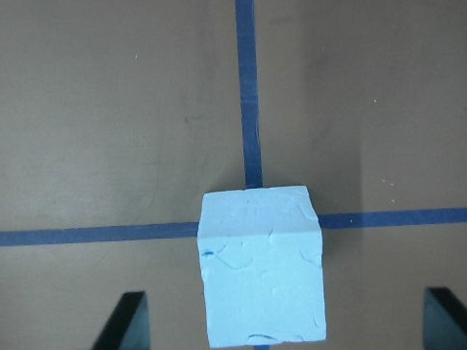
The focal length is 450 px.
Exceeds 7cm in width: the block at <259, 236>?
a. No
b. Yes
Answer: a. No
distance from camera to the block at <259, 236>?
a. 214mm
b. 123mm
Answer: a. 214mm
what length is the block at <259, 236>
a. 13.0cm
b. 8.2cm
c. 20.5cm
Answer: b. 8.2cm
